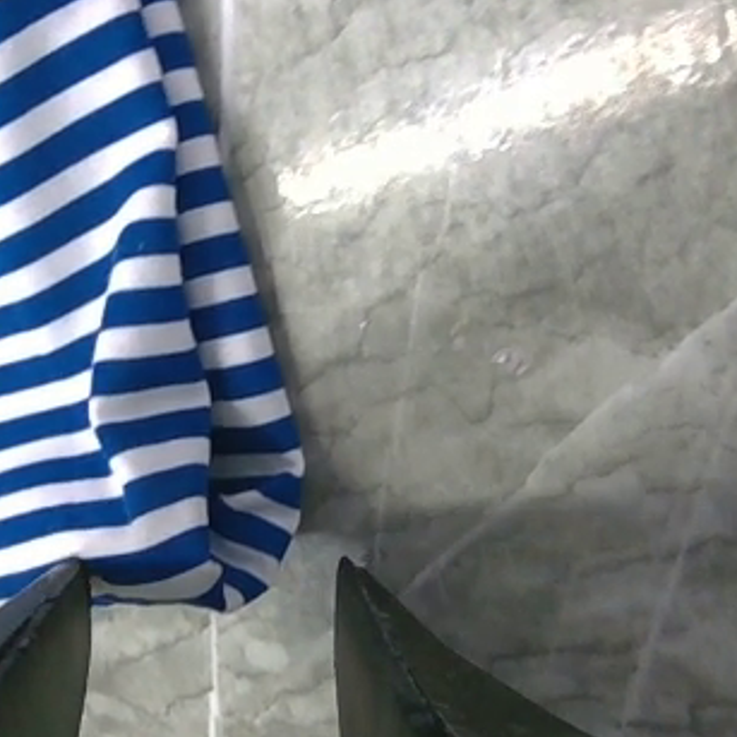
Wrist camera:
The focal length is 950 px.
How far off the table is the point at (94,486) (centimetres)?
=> 1.8
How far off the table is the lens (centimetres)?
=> 11.2
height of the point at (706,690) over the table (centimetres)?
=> 0.0
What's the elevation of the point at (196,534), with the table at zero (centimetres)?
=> 1.8
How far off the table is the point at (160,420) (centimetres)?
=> 1.8
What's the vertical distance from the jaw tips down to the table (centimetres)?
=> 1.6
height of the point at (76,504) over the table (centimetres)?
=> 1.8
